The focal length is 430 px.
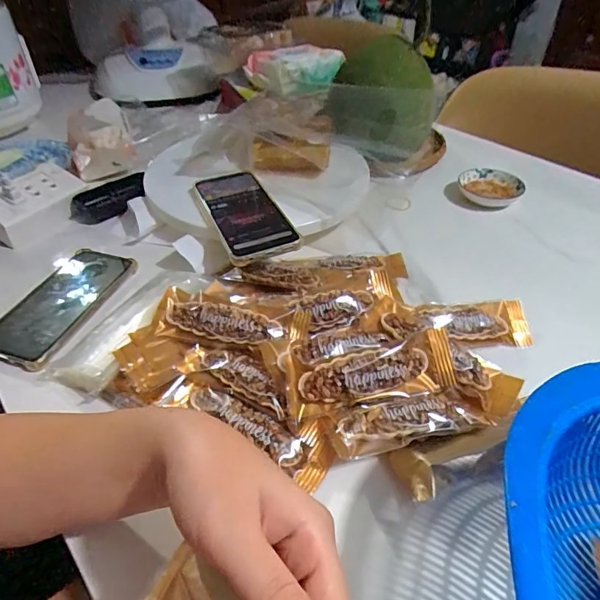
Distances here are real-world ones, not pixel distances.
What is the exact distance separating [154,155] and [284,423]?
1.635 feet

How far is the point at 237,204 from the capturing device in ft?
1.693

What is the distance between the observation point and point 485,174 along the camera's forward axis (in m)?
0.643

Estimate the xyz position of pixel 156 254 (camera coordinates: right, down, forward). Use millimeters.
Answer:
(-175, -56, 530)

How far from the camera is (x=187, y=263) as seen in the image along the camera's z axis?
486mm

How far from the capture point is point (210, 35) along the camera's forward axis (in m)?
0.852

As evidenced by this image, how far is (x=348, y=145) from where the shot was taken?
1.944 feet

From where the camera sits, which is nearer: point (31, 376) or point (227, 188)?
point (31, 376)

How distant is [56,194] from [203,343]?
357 millimetres

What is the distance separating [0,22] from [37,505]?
856mm

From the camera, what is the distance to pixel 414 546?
28.7 cm

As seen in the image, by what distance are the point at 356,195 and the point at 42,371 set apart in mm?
402

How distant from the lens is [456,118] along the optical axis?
910 millimetres

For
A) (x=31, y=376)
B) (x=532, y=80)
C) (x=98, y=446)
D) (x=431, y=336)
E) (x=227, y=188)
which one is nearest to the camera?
(x=98, y=446)

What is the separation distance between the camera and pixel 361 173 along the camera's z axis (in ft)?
1.924

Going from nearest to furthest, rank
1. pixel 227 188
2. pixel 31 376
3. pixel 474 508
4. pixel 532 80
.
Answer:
pixel 474 508
pixel 31 376
pixel 227 188
pixel 532 80

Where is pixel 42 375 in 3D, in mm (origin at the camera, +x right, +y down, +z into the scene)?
(-232, 68, 391)

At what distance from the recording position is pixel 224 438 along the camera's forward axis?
0.705 feet

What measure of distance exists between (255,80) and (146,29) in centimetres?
41.2

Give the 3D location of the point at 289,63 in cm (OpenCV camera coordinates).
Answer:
(-1.8, -39.3, 72.2)

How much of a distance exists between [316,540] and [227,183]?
0.451 m

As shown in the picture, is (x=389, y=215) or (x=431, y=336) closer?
(x=431, y=336)

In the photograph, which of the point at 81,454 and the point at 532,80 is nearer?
the point at 81,454
